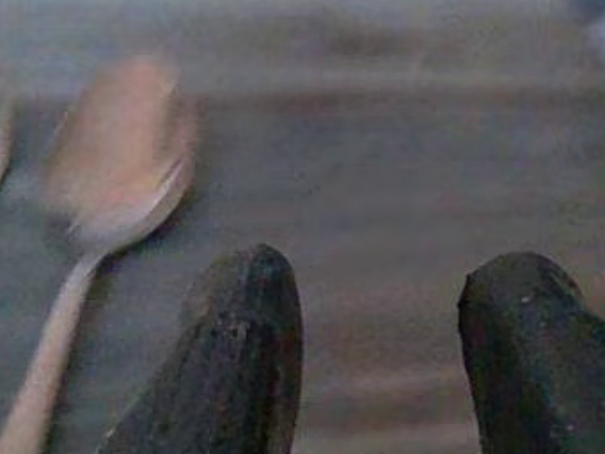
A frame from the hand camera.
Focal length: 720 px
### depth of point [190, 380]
Roughly 2.7 in

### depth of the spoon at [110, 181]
Roughly 7.5 in

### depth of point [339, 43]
Roughly 11.3 in

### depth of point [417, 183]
Roughly 8.4 in

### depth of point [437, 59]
Roughly 11.0 in

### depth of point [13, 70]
Roughly 9.9 in

